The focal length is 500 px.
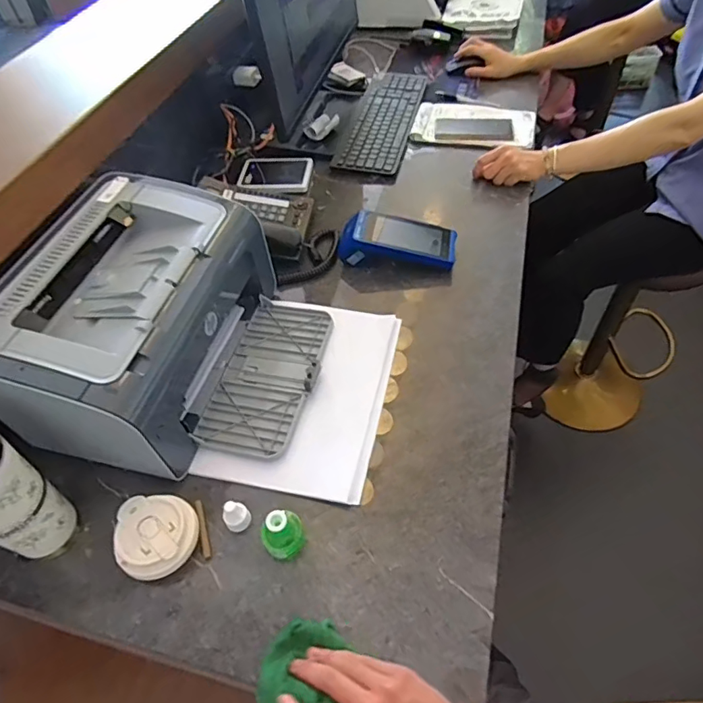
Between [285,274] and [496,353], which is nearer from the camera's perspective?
[496,353]

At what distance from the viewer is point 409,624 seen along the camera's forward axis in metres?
0.501

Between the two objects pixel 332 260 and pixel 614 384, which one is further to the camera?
pixel 614 384

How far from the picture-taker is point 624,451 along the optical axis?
160.5cm

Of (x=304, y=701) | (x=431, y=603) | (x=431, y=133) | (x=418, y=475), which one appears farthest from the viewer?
(x=431, y=133)

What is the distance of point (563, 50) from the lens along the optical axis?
113.2cm

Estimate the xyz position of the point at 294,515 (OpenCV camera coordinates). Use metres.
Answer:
(-0.063, 0.181, 0.554)

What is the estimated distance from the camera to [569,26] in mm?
2042

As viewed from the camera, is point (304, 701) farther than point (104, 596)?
No

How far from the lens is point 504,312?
2.448 feet

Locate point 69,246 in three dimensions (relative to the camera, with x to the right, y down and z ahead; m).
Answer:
(-0.347, -0.129, 0.620)

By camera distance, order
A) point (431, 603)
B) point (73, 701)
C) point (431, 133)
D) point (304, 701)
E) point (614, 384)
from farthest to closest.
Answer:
point (614, 384)
point (431, 133)
point (73, 701)
point (431, 603)
point (304, 701)

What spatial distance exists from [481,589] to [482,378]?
265mm

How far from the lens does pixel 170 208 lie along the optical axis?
67.4 centimetres

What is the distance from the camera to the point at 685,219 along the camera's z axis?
41.26 inches

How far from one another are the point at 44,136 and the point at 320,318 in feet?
2.161

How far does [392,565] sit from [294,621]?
0.115m

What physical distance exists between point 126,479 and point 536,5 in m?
1.711

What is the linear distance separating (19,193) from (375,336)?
48.2 cm

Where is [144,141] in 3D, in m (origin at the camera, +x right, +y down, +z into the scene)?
(-0.369, -0.375, 0.899)

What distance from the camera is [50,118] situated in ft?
3.098

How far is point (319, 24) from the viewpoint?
931 mm

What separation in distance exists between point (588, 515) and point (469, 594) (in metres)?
1.364
